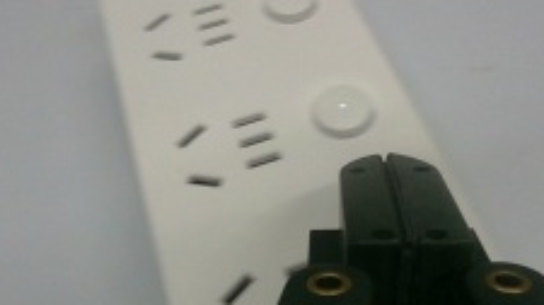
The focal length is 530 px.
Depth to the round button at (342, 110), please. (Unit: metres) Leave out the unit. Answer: 0.133
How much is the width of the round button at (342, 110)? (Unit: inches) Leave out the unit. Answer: 0.6
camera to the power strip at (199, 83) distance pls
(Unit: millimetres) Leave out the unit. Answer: 141
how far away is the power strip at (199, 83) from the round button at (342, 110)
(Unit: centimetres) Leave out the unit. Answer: 4.0
